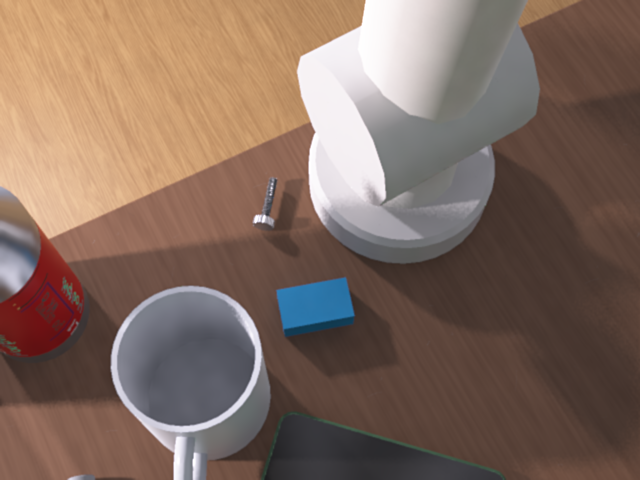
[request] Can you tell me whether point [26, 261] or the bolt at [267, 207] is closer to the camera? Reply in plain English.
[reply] Of point [26, 261] and the bolt at [267, 207], nearest the camera position is point [26, 261].
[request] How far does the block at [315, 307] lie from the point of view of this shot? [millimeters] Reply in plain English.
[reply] The block at [315, 307] is at a depth of 546 millimeters.
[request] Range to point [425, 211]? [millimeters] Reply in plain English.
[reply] Point [425, 211] is at a depth of 553 millimeters.
